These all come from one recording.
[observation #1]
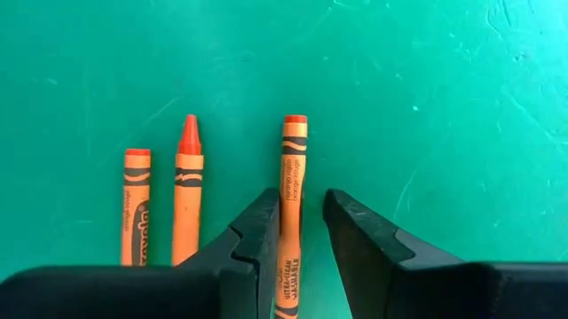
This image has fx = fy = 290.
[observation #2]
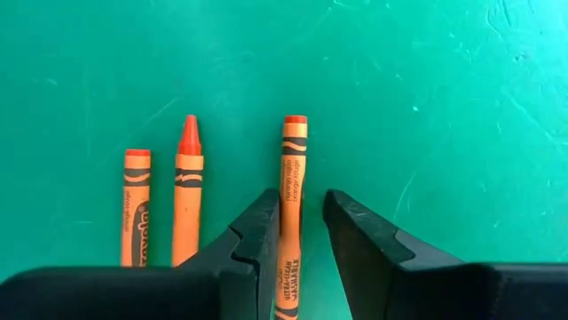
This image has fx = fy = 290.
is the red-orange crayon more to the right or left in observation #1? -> left
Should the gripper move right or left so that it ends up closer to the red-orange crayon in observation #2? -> left
